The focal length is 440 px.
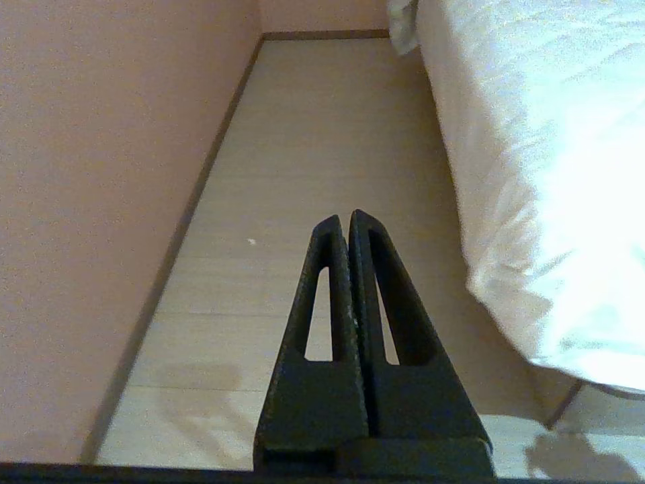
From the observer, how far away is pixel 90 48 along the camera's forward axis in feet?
2.541

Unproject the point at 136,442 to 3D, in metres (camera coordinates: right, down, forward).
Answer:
(-0.357, 0.383, 0.816)

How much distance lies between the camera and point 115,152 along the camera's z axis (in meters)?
0.863

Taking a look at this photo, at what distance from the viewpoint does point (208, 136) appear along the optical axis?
142.8cm

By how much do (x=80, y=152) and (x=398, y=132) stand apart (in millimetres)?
1102

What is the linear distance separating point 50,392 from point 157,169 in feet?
1.835

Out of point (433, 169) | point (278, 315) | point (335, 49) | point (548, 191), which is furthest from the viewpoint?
point (335, 49)

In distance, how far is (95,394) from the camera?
0.807m

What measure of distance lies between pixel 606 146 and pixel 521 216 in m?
0.125

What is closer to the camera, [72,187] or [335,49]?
[72,187]

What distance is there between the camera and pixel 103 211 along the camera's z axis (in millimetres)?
827

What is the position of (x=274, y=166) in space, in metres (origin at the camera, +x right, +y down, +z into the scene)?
(-0.162, -0.249, 1.450)

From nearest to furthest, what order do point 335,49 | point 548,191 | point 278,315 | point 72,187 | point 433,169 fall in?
1. point 548,191
2. point 72,187
3. point 278,315
4. point 433,169
5. point 335,49

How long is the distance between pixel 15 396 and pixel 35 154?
35.3 cm

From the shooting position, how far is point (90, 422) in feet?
2.601

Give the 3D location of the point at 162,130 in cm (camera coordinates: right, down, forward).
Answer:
(-39.8, -27.5, 107.5)

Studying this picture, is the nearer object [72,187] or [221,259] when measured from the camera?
[72,187]

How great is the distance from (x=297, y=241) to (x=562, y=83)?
2.376 ft

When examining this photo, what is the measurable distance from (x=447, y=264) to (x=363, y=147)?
1.877ft

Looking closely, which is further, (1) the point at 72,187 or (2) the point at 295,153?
(2) the point at 295,153

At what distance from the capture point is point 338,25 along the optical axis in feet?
7.516

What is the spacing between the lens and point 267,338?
97.8 centimetres

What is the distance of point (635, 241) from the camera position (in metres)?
0.468
